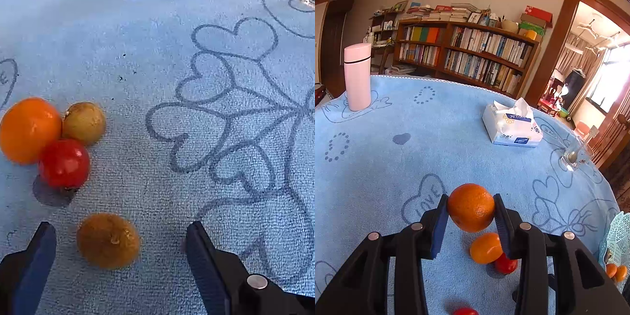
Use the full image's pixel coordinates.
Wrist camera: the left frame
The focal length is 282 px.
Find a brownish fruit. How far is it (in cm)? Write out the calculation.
Location: (84, 123)
Edge pixels: (64, 115), (106, 130)
Apparent size = √((106 - 64)² + (130 - 115)²) = 45 px
Actual size ≈ 2.5 cm
Distance = focal length × actual size / apparent size = 282 × 2.5 / 45 = 15.7 cm
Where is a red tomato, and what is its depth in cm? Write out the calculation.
Location: (65, 163)
Edge pixels: (38, 165), (90, 165)
Apparent size = 90 - 38 = 52 px
Actual size ≈ 2.8 cm
Distance = focal length × actual size / apparent size = 282 × 2.8 / 52 = 15.2 cm
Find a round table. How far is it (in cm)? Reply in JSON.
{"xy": [213, 64], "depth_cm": 18.5}
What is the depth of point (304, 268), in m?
0.10
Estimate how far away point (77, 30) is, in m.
0.25
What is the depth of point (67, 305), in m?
0.12
